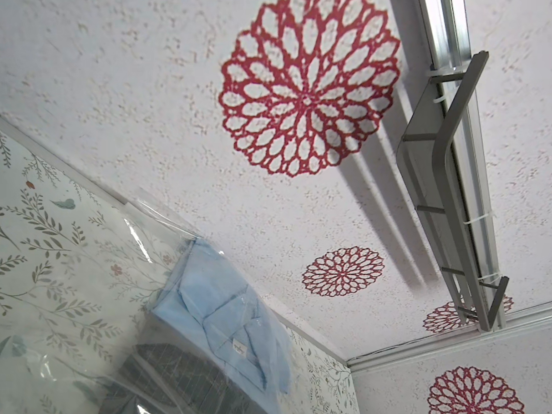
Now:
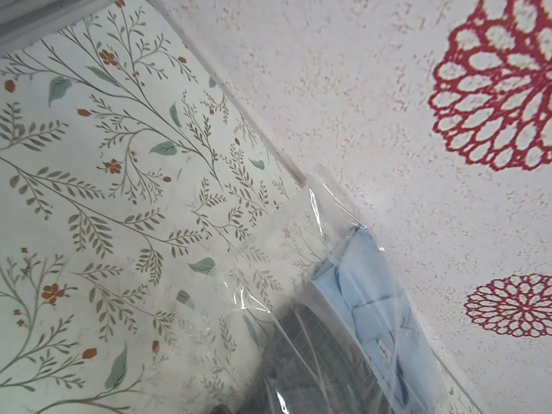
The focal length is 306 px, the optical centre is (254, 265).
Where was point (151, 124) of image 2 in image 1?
out of view
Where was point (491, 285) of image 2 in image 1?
[316, 263]
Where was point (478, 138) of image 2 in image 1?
[271, 152]
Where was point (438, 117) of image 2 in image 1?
[235, 138]
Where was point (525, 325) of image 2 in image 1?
[346, 285]
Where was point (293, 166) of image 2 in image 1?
[116, 193]
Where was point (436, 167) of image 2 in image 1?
[247, 179]
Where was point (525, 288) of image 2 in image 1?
[338, 260]
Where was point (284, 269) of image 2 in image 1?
[120, 310]
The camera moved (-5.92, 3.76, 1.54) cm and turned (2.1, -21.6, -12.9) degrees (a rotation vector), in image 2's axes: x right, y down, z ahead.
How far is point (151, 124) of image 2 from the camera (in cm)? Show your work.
In image 1: out of view, so can't triangulate
Depth ≈ 29.3 cm
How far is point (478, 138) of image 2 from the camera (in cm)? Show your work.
In image 1: (271, 152)
Lens distortion: small, but non-square pixels can throw off triangulation
Depth ≈ 34.6 cm
